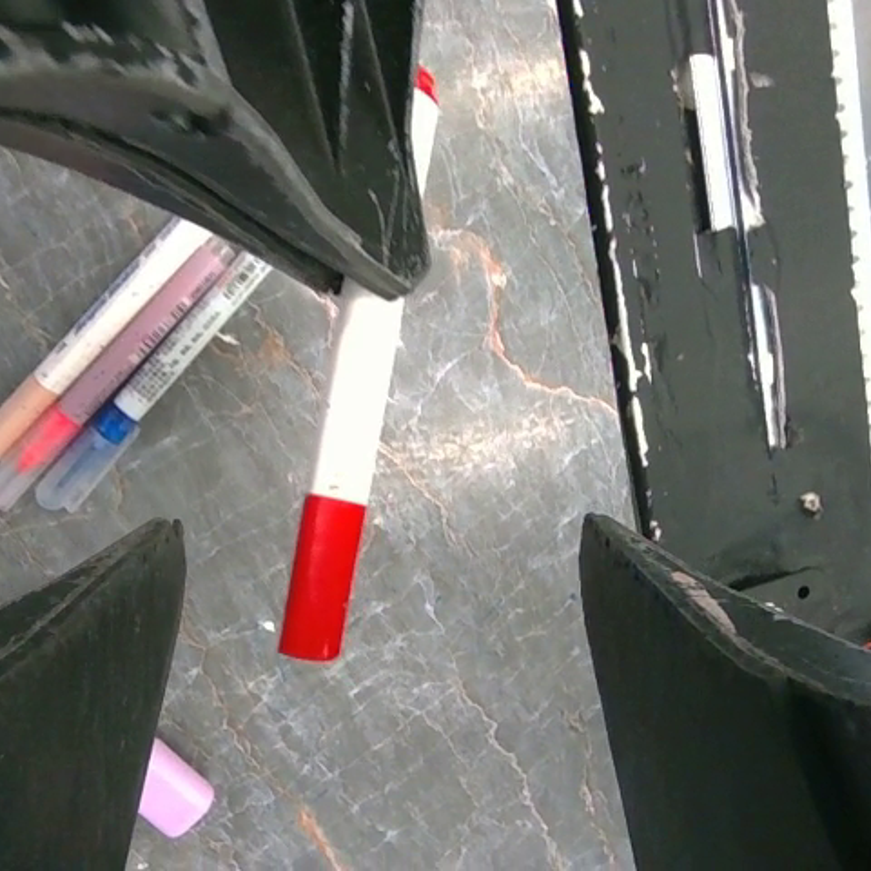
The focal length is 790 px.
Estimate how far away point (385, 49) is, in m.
0.13
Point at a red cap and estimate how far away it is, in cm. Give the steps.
Location: (331, 518)
Edge pixels: (307, 660), (336, 499)
Size in the image = √((336 - 307)² + (660 - 499)²) = 164 px
Real size ≈ 3.0 cm
Distance from the camera = focal length · real size / size in the image = 790 · 3.0 / 164 = 14.5 cm
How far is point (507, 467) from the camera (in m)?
0.32
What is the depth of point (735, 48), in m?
0.32
